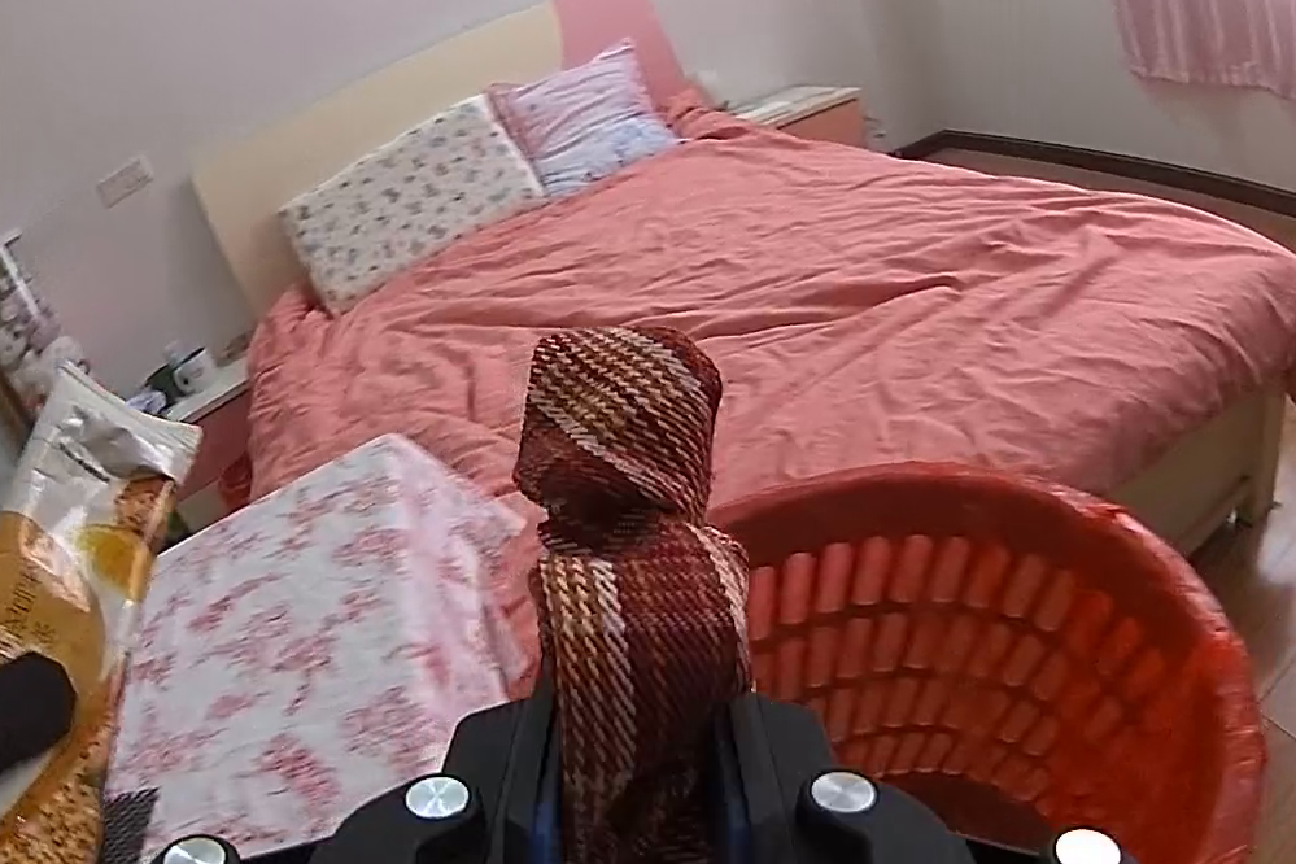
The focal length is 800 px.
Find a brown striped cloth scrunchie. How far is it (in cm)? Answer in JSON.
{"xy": [641, 592], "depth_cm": 9.7}
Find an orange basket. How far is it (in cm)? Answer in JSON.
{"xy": [1002, 650], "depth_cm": 34.6}
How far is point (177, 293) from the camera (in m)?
2.058
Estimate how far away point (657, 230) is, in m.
1.612
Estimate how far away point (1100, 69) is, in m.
2.025
